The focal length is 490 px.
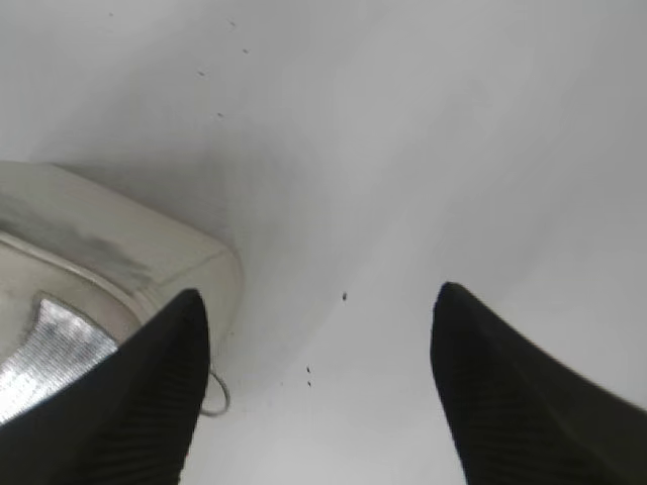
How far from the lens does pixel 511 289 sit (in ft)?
0.935

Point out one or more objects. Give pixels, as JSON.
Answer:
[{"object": "ring", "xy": [214, 396]}]

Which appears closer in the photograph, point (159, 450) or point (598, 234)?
point (159, 450)

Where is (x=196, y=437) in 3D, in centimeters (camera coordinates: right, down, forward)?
(-7.8, 12.9, 30.3)

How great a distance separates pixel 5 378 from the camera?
0.585 feet

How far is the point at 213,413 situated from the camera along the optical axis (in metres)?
0.302

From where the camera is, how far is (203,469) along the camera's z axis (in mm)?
303

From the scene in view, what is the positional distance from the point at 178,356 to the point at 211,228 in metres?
0.209

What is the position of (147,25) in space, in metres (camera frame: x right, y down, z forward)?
(-0.109, -0.121, 0.304)

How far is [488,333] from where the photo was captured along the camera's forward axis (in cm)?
9.3

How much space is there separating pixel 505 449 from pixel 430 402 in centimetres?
22.3

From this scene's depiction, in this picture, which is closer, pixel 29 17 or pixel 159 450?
pixel 159 450

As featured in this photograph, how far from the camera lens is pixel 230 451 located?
301 mm

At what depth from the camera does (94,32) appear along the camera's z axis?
1.009 ft

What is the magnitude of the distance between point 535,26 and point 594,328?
17.4 cm

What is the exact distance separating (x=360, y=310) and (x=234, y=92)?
0.497ft

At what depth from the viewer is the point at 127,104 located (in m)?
0.305
